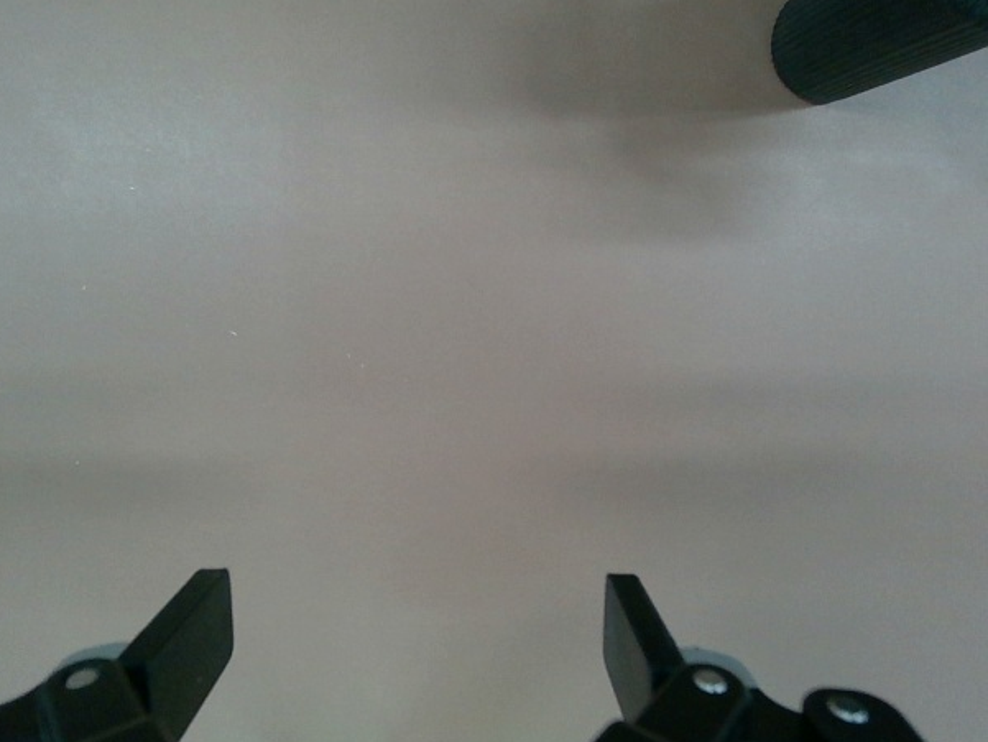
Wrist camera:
The side-to-side move that centers the gripper on the dark ribbed cylinder is 26.8 centimetres to the right.
The forward distance from the fingertips along the gripper's axis to the dark ribbed cylinder is 25.8 centimetres.
